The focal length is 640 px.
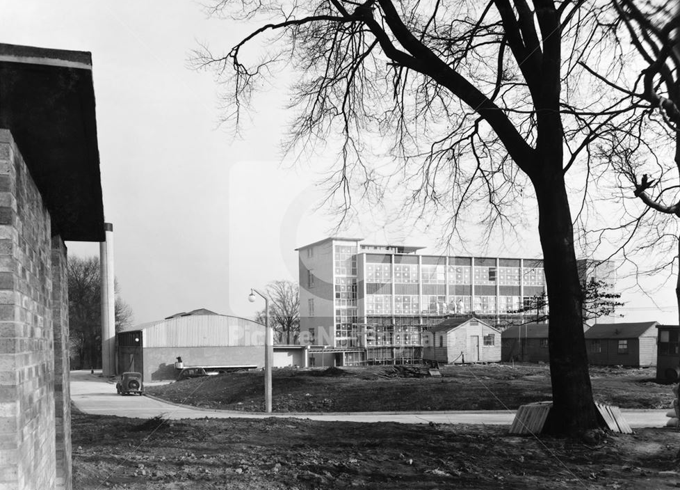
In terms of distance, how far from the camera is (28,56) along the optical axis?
3.51m

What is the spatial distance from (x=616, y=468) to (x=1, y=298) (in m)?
8.50

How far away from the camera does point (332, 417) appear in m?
21.6

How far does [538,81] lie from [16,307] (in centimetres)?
1077

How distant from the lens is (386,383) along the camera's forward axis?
30.3 m

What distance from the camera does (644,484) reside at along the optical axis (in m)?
8.23

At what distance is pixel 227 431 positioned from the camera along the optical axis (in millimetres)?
11033

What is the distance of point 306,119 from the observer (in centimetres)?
1517

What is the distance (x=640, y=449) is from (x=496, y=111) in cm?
636

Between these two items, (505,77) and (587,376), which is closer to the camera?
(587,376)

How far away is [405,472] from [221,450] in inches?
107

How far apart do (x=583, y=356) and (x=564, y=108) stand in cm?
464

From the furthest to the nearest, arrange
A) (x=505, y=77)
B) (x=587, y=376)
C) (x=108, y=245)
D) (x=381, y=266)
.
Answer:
(x=381, y=266), (x=108, y=245), (x=505, y=77), (x=587, y=376)

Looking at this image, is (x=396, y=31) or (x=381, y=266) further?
(x=381, y=266)

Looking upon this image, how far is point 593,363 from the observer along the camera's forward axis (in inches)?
2147

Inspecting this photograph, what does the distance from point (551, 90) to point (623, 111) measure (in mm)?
4325

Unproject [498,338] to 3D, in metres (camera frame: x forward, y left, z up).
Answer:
(58.98, -14.65, -8.62)

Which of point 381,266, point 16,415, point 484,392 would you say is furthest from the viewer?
point 381,266

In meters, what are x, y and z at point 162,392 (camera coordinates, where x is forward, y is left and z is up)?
(35.97, 9.96, -8.29)

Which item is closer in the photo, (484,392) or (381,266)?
(484,392)

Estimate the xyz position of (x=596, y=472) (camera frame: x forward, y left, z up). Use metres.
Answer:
(8.84, -3.54, -3.14)

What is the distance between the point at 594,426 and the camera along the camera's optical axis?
11.2m

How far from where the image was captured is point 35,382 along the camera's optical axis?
4.42m
